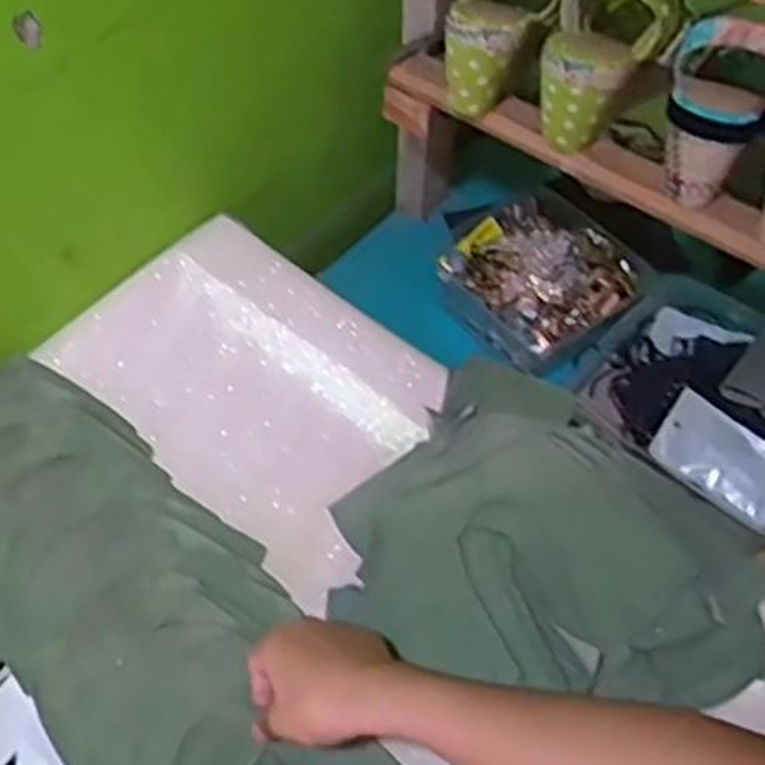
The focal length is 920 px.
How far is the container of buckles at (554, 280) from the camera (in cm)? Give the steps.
Edges: (450, 218), (592, 340)
Actual size ≈ 18.3 cm
Size in pixels = √((592 − 450)² + (340 − 218)²) = 187 px
Depth = focal length × actual size / size in pixels = 920 × 18.3 / 187 = 90.0 cm
